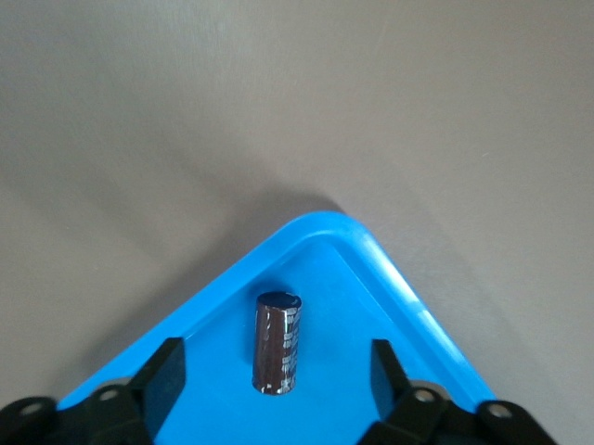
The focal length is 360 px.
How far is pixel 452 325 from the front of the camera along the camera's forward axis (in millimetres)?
259

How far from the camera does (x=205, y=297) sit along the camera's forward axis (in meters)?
0.213

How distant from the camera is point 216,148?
9.05 inches

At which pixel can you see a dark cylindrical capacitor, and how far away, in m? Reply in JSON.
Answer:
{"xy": [277, 342], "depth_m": 0.225}

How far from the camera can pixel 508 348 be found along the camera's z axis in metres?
0.264

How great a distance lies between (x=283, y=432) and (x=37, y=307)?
0.643ft

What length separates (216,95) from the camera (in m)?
0.224

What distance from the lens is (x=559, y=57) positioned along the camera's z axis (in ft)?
0.747

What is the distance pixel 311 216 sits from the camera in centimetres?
20.8

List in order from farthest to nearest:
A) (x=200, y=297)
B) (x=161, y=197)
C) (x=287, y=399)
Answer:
(x=287, y=399) > (x=161, y=197) > (x=200, y=297)

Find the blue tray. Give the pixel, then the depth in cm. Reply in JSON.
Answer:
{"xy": [334, 227], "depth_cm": 20.9}

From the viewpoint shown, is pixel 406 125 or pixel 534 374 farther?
pixel 534 374

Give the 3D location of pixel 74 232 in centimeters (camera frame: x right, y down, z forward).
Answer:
(-14.9, 0.4, 23.6)

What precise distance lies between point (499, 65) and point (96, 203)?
0.902 ft

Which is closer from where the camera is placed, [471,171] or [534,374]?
[471,171]

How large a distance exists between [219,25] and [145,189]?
0.368 ft

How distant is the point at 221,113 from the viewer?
0.226 meters

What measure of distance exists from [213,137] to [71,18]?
0.108m

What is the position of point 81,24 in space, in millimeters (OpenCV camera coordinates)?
(-131, -121, 214)
